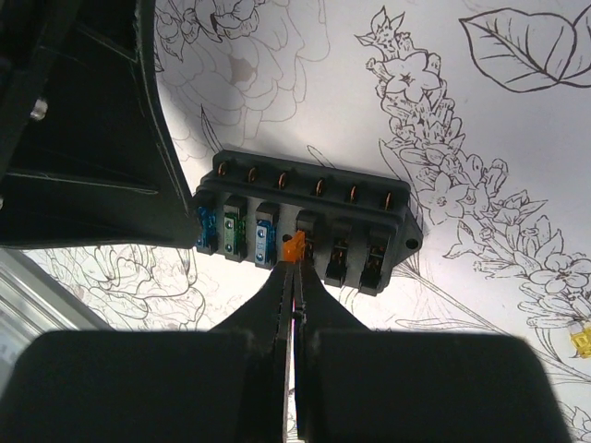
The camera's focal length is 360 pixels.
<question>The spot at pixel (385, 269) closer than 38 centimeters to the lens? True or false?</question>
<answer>True</answer>
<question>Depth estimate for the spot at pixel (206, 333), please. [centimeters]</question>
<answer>Roughly 3.5 centimeters</answer>
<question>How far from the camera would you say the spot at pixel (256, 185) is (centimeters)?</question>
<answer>Roughly 16.4 centimeters</answer>
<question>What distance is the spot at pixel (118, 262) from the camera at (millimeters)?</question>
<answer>Roughly 244 millimeters</answer>
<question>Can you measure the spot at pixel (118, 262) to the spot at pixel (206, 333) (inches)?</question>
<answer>Roughly 9.4 inches</answer>
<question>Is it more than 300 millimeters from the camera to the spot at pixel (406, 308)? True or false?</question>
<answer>False</answer>
